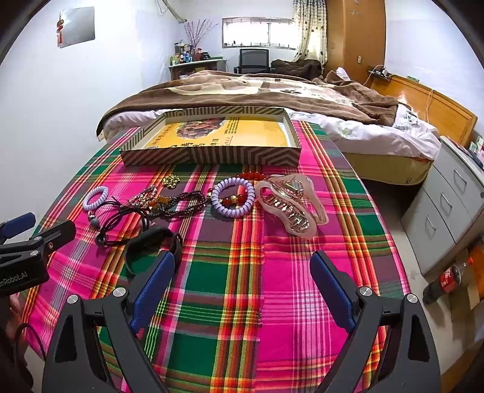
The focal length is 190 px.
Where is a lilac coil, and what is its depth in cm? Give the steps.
Location: (244, 209)
Opposite edges: (211, 197), (255, 197)
Size in pixels = 255 - 211 = 44 px
Physical size ~ 5.2 cm
Distance = focal length * physical size / size in pixels = 190 * 5.2 / 44 = 22.5 cm
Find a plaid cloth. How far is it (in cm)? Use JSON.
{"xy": [204, 333], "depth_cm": 12.3}
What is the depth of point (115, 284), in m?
0.148
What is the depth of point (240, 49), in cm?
204.5
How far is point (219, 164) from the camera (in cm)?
29.8
